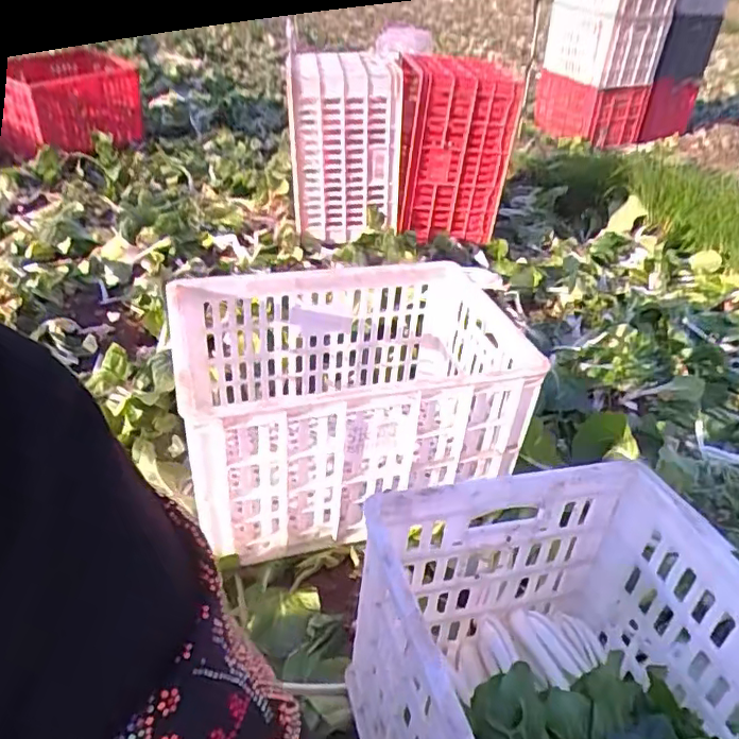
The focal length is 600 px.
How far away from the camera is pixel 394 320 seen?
3.664ft

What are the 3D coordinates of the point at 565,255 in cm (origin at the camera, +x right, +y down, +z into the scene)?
(59.6, -34.7, 182.7)

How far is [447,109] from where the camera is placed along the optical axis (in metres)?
1.500

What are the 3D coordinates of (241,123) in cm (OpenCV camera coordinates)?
(-54.9, -105.5, 257.9)

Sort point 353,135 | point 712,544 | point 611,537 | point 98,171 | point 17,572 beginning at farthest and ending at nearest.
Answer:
point 98,171 → point 353,135 → point 611,537 → point 712,544 → point 17,572

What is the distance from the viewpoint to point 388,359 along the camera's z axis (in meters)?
1.144

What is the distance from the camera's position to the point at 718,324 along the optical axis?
1684 millimetres

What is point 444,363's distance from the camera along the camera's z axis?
1142 mm

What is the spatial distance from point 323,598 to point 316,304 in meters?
0.468

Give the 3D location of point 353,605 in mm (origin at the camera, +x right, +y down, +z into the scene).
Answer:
(-24, 342, 871)

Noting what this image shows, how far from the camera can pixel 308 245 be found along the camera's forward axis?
1719mm

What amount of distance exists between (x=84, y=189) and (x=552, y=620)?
1889mm

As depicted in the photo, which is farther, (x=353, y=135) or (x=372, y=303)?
(x=353, y=135)

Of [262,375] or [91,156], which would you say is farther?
[91,156]

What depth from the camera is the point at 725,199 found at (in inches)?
77.91

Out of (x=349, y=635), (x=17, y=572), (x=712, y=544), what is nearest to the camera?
(x=17, y=572)

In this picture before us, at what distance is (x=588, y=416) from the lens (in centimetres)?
114.6

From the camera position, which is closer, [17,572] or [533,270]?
[17,572]

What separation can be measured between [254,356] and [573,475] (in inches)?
23.74

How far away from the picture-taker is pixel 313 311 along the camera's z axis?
1.023 meters

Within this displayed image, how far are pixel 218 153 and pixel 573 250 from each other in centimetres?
130.6

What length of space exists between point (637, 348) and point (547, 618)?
72.7 cm

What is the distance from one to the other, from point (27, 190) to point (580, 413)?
1766 millimetres
